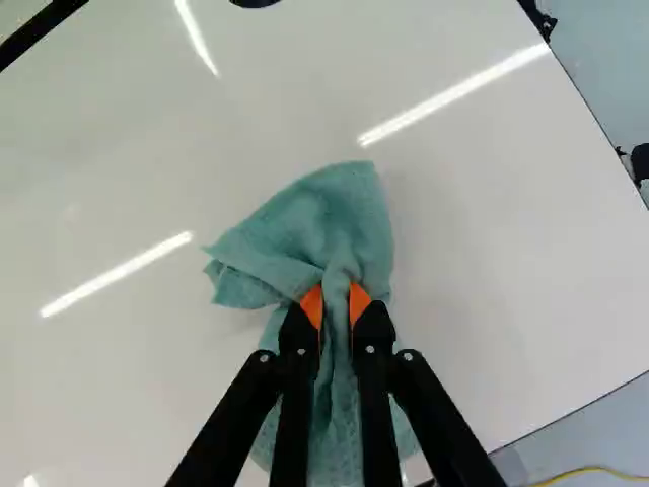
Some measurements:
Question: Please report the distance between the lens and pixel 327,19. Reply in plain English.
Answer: The depth of pixel 327,19 is 223 mm.

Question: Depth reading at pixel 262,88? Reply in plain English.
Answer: From the lens, pixel 262,88 is about 229 mm away.

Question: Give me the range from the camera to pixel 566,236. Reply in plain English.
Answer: The range from the camera to pixel 566,236 is 200 mm.

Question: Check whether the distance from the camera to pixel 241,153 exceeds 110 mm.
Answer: yes

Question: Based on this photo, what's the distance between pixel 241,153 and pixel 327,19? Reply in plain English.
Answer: The distance of pixel 241,153 from pixel 327,19 is about 149 mm.

